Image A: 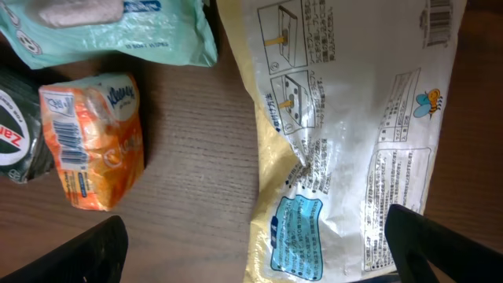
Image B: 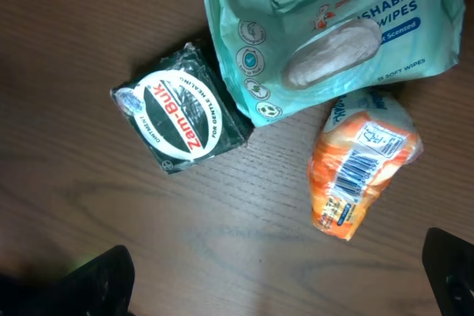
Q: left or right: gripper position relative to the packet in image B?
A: left
